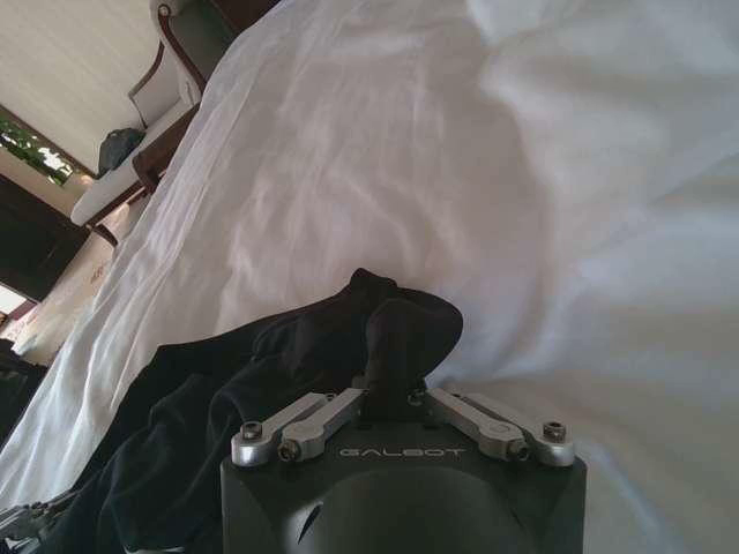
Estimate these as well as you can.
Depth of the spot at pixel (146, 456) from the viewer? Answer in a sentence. The z-distance from the camera to the spot at pixel (146, 456) is 279 mm.
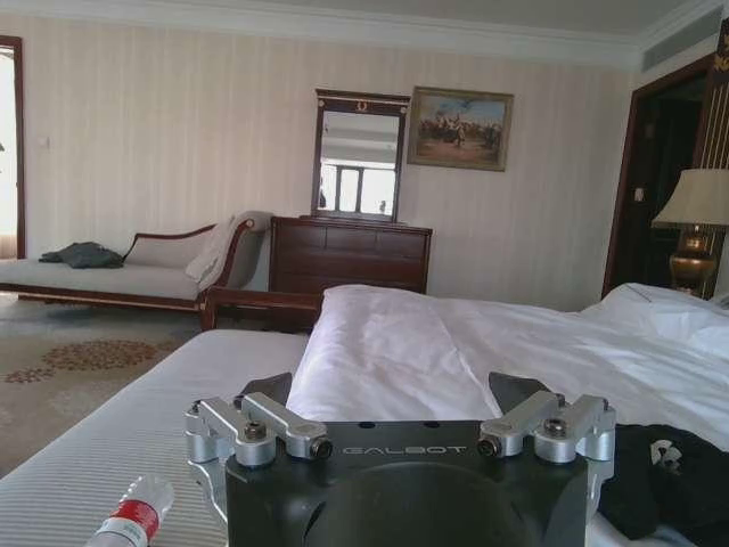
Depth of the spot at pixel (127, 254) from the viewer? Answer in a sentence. The z-distance from the camera to the spot at pixel (127, 254) is 3617 mm.
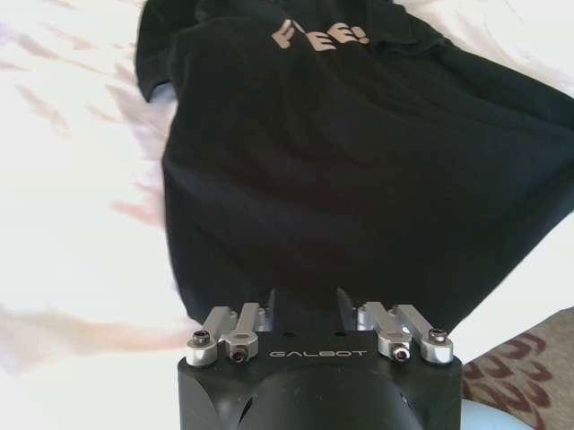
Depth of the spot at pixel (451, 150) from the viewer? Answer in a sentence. The z-distance from the camera to the spot at pixel (451, 150) is 385 mm.
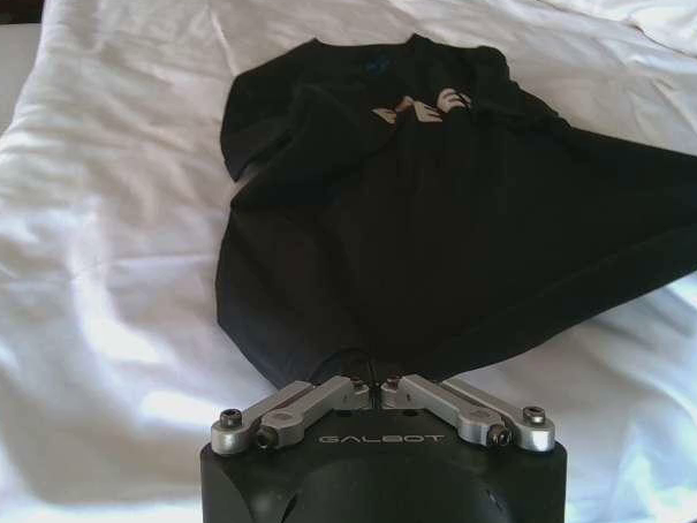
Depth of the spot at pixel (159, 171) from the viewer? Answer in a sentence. The z-distance from the camera to the spot at pixel (159, 171) is 456 mm.
